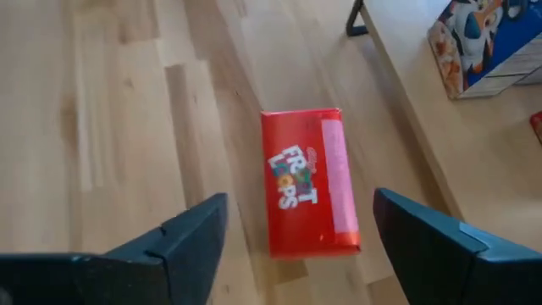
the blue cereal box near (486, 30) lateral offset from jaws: 13.5 centimetres to the right
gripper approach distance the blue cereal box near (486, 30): 11.1 centimetres
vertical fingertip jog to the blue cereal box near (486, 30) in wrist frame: 6.9 centimetres up
